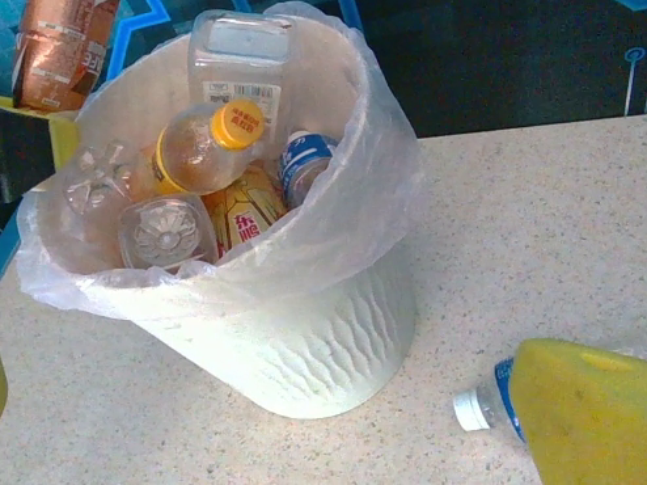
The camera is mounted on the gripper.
With col = 1 - int(2 * x / width), which index would the yellow-capped bottle at (208, 146) get, column 0 or column 1?
Answer: Column 1.
Hit the yellow-capped bottle at (208, 146) sideways toward the nearest side edge of the frame. Which way is that, left or right?
Answer: Left.
